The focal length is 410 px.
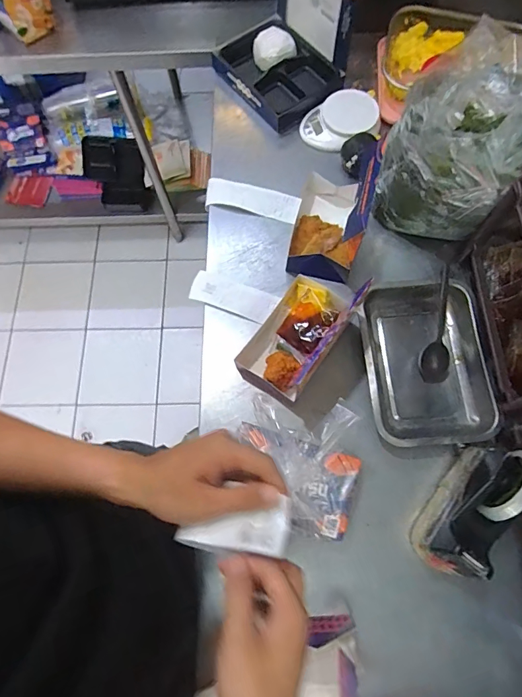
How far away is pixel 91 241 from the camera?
1693mm

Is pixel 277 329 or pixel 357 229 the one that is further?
pixel 277 329

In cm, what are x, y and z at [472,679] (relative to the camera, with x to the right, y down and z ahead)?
(28.5, 44.5, 54.7)

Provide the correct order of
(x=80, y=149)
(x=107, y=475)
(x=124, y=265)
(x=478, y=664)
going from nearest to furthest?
(x=107, y=475) < (x=478, y=664) < (x=80, y=149) < (x=124, y=265)

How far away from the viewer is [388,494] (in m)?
0.608

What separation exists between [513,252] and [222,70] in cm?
69.8

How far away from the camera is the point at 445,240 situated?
27.22 inches

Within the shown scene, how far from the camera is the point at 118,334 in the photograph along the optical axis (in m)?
1.625

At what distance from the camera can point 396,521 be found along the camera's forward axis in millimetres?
594

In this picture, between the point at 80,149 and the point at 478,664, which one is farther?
the point at 80,149

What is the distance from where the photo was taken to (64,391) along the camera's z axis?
1.600 metres

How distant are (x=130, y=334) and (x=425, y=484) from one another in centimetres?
130.3

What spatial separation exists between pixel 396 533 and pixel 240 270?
1.599 ft

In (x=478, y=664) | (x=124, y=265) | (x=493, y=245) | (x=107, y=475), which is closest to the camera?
(x=107, y=475)

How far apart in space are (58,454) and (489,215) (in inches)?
25.14

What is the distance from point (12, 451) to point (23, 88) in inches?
75.55

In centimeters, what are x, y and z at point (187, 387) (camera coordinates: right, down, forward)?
(-29.0, 15.3, 161.2)

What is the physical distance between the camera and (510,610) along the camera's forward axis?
553 millimetres

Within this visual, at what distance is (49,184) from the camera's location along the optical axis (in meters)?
1.586

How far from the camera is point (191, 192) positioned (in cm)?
156.7

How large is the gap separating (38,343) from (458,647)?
1.629m

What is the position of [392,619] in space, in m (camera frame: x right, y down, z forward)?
(0.179, 0.369, 0.554)

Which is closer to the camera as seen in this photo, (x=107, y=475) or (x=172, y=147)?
(x=107, y=475)
